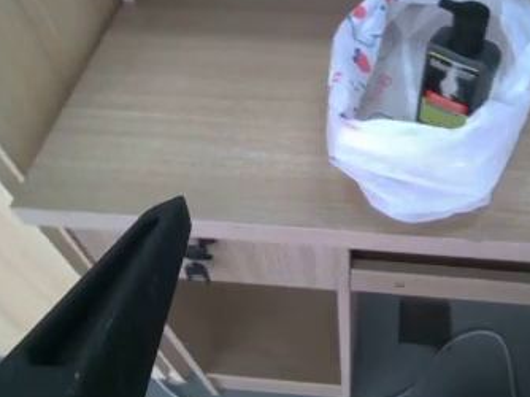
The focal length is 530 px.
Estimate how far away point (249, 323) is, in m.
1.059
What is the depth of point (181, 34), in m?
0.632
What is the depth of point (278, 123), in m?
0.548
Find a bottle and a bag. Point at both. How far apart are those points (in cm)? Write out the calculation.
Bottle: at (462, 56), depth ~ 45.9 cm
Bag: at (424, 169), depth ~ 43.2 cm
Offset across the image ~ 10.9 cm
Depth offset = 45.9 - 43.2 = 2.7 cm
Distance = sqrt(offset across the image**2 + depth offset**2) = sqrt(10.9**2 + 2.7**2) = 11.2 cm
